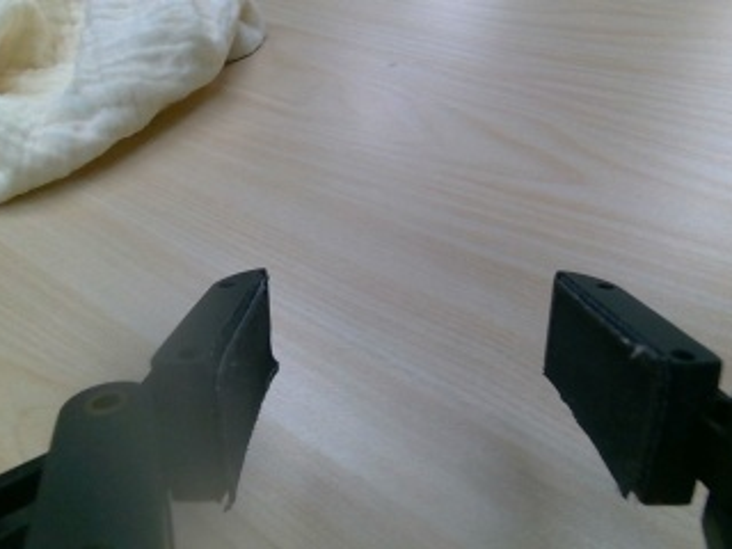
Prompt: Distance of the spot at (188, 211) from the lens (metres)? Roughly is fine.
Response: 0.19 metres

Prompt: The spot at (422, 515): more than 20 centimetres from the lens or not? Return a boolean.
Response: false

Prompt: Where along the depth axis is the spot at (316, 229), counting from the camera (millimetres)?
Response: 176 millimetres

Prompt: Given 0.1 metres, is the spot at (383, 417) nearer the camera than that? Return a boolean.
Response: false

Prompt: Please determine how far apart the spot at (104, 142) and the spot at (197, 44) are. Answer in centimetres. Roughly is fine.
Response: 6 centimetres

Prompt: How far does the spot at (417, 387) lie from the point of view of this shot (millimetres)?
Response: 135 millimetres

